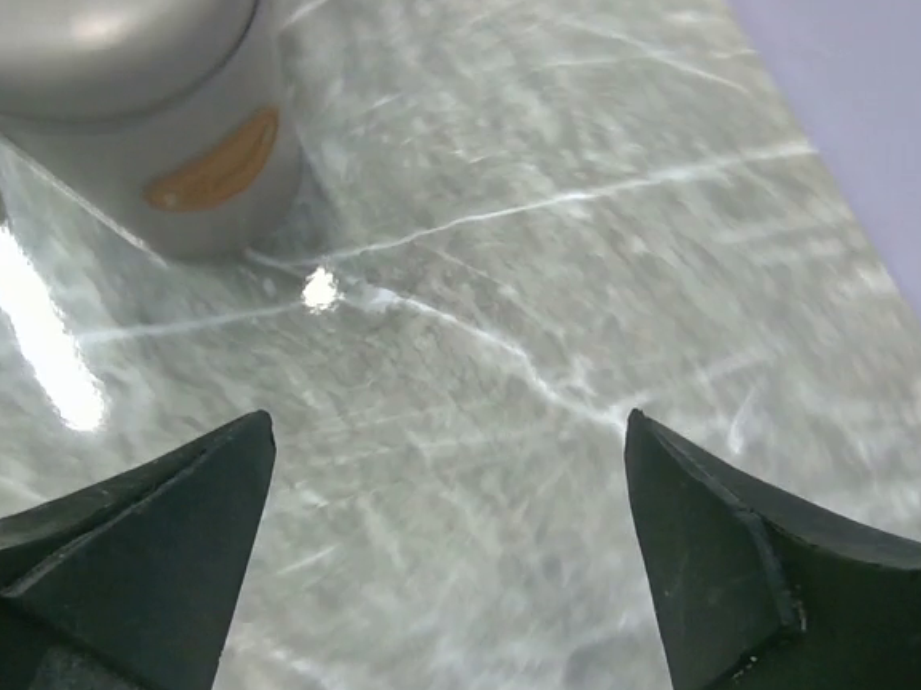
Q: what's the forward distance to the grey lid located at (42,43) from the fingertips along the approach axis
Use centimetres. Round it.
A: roughly 7 centimeters
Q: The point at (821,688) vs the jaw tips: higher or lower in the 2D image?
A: lower
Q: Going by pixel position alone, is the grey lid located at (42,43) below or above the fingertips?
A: above
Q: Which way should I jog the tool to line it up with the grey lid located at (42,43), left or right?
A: left
